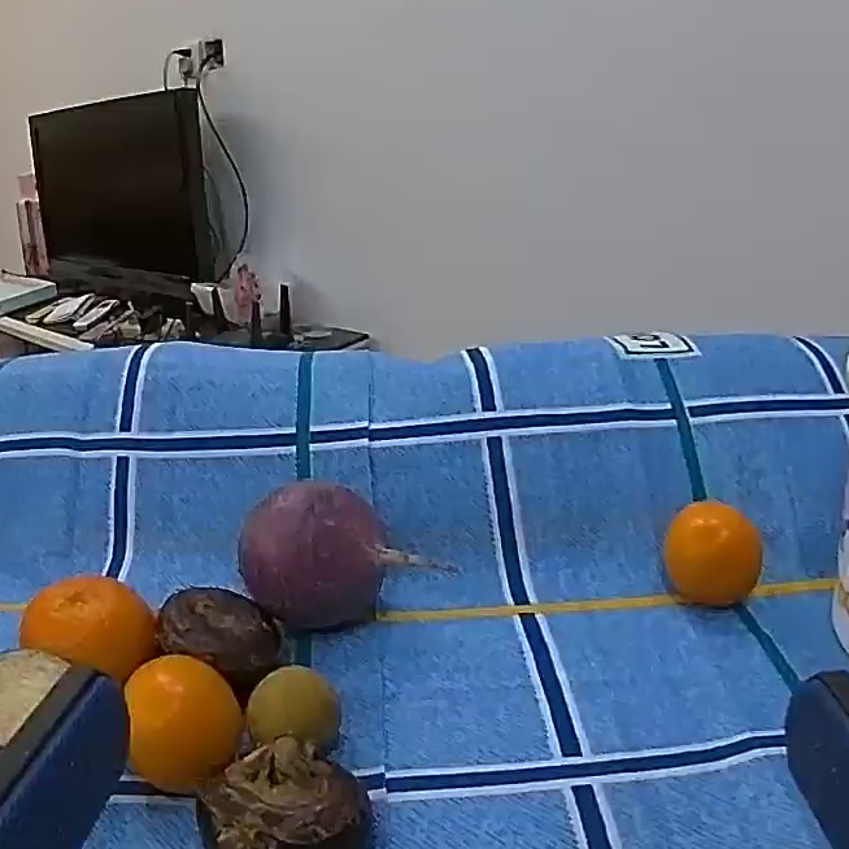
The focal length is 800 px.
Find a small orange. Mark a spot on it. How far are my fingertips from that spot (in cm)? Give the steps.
Where the fingertips would meet: at (461, 666), depth: about 12.9 cm
Small orange: at (715, 545), depth: about 27.0 cm
Forward = object depth - fingertip depth = 27.0 - 12.9 = 14.1 cm
Right of the fingertips: about 9.1 cm
Down from the fingertips: about -0.2 cm
Distance = sqrt(forward^2 + right^2 + down^2) = sqrt(14.1^2 + 9.1^2 + (-0.2)^2) = 16.8 cm
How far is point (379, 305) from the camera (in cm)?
160.6
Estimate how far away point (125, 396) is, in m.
0.33
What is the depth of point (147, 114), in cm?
162.5
